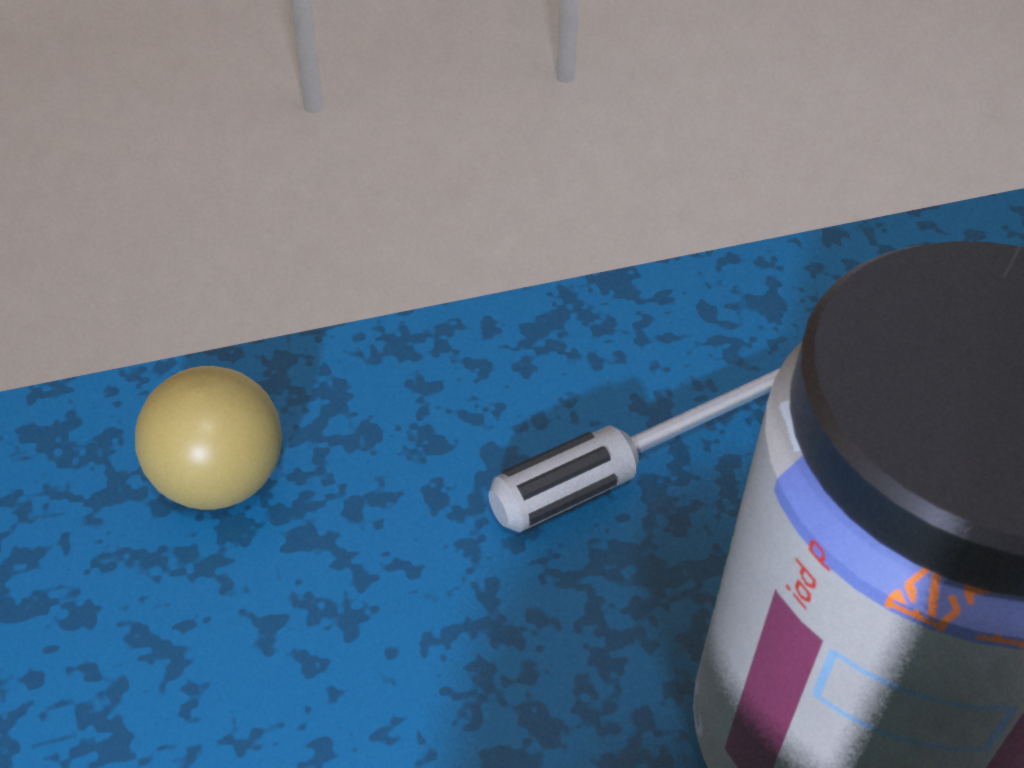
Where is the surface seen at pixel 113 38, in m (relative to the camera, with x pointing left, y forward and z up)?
(0.616, 1.956, 0.534)

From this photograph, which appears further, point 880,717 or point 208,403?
point 208,403

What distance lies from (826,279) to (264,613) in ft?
0.71

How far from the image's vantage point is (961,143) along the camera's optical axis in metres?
1.82

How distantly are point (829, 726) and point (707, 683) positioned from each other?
0.165 ft

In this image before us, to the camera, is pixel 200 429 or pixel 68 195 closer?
pixel 200 429

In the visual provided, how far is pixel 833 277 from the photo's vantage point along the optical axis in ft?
1.41

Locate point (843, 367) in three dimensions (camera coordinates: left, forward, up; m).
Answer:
(-0.057, 0.219, 0.003)

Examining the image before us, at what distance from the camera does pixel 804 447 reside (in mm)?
221

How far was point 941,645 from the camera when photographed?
21.4 cm

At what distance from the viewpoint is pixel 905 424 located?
0.691 feet

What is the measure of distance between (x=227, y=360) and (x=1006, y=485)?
26.0cm

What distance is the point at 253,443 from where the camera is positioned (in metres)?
0.34

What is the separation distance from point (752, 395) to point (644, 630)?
8.4 cm

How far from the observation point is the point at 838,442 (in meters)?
0.21

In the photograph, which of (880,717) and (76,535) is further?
(76,535)

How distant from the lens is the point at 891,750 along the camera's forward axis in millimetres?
243
